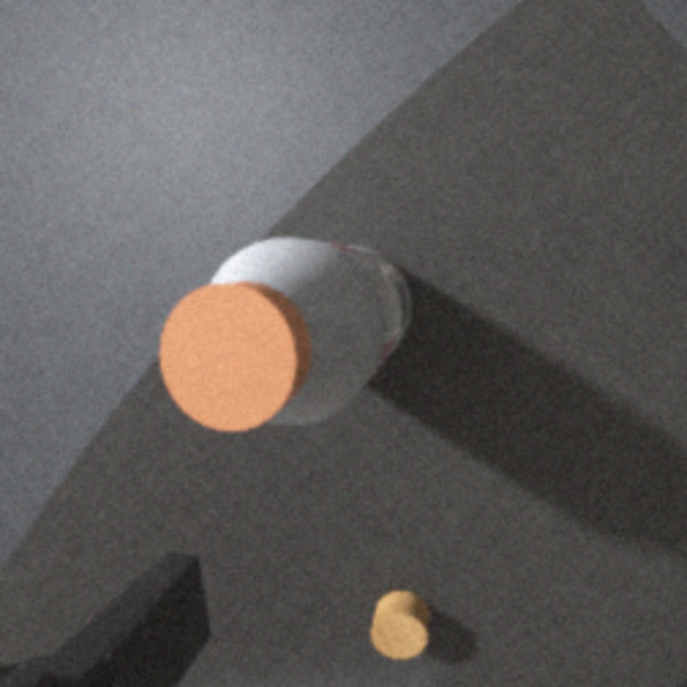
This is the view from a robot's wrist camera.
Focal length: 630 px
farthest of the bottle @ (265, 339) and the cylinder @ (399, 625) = The cylinder
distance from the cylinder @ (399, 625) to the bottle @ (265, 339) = 0.19m
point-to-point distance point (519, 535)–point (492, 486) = 0.03m
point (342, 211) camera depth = 0.26m
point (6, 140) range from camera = 1.04m
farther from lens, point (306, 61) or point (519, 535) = Point (306, 61)
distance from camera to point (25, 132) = 1.03m
